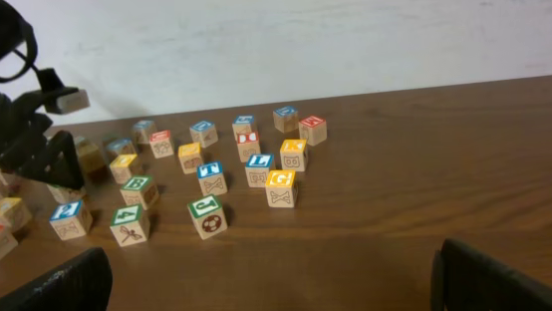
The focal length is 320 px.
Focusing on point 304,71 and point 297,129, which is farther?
point 304,71

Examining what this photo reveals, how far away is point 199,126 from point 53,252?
0.249 m

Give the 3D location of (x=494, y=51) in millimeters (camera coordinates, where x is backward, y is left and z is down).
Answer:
(-553, -370, -176)

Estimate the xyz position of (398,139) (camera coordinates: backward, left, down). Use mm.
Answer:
(-450, -168, -23)

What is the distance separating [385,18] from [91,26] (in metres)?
0.507

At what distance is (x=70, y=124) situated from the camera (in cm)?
66.3

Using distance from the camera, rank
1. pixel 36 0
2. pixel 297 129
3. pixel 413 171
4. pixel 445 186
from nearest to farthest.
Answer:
pixel 445 186 < pixel 413 171 < pixel 297 129 < pixel 36 0

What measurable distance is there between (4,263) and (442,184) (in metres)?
0.488

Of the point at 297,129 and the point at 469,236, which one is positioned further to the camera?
the point at 297,129

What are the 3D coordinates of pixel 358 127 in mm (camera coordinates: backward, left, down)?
(-495, -125, -43)

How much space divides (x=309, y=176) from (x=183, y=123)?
0.293 m

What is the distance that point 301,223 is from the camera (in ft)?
1.103

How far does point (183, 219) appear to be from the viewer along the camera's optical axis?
363 millimetres

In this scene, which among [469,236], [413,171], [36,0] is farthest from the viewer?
[36,0]

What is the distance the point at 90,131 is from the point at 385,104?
55.1 cm

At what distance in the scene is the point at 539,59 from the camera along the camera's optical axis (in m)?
0.557

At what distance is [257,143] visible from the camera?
439mm

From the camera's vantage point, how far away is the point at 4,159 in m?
0.315

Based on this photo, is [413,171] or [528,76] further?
[528,76]

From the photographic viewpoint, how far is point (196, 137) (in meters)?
0.497

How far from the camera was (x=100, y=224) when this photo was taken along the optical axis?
376mm

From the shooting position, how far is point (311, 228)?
0.329m

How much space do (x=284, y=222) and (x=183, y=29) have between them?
1.307 ft
